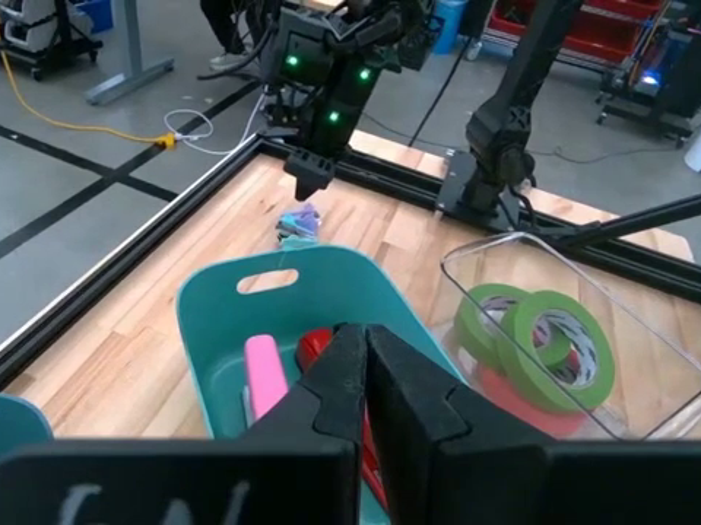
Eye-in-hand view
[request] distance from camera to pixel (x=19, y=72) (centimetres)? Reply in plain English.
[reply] The z-distance from the camera to pixel (x=19, y=72) is 259.3 centimetres.
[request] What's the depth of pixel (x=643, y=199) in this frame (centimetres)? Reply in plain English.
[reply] The z-distance from the camera to pixel (x=643, y=199) is 283.6 centimetres.
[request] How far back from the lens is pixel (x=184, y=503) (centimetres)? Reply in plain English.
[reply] The distance from the camera to pixel (x=184, y=503) is 3.6 centimetres.
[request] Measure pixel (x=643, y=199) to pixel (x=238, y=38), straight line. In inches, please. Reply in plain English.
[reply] The vector from pixel (x=643, y=199) to pixel (x=238, y=38) has a length of 103.3 inches.
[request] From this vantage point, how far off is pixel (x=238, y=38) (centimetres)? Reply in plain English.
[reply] In this image, the depth of pixel (x=238, y=38) is roughly 294.5 centimetres.
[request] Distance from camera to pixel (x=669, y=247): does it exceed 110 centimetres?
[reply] Nope.
